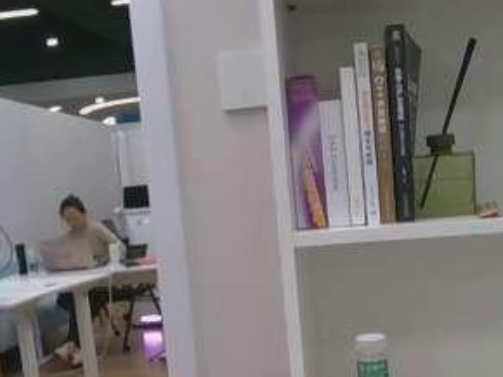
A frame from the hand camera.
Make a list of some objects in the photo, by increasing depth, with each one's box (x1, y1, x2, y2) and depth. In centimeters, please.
1. book: [385, 24, 421, 222]; 89.3 cm
2. book: [352, 42, 382, 226]; 89.4 cm
3. book: [369, 45, 395, 222]; 89.5 cm
4. book: [338, 66, 366, 226]; 90.4 cm
5. book: [319, 99, 350, 228]; 91.4 cm
6. book: [286, 76, 328, 229]; 91.9 cm
7. green glass diffuser bottle: [413, 38, 477, 219]; 97.0 cm
8. laptop: [38, 238, 95, 273]; 466.5 cm

